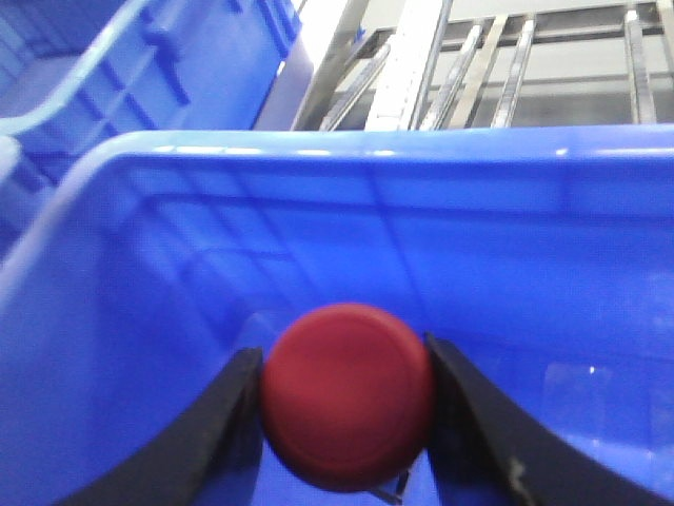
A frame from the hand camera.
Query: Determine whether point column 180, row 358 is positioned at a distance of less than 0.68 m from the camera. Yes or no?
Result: yes
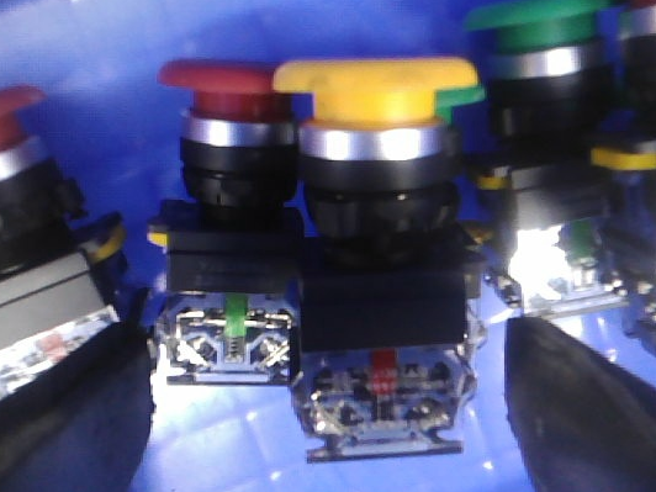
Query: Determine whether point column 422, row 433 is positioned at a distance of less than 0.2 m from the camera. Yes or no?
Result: yes
